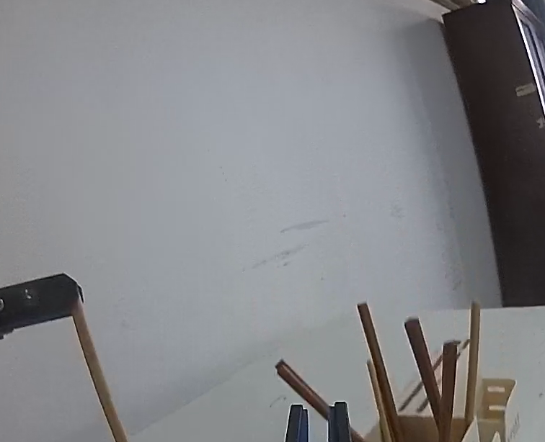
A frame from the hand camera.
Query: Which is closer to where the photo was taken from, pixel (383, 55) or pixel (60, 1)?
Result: pixel (60, 1)
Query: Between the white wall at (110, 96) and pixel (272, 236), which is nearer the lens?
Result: white wall at (110, 96)
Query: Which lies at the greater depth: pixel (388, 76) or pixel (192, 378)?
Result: pixel (388, 76)
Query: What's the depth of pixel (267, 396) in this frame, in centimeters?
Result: 68.9
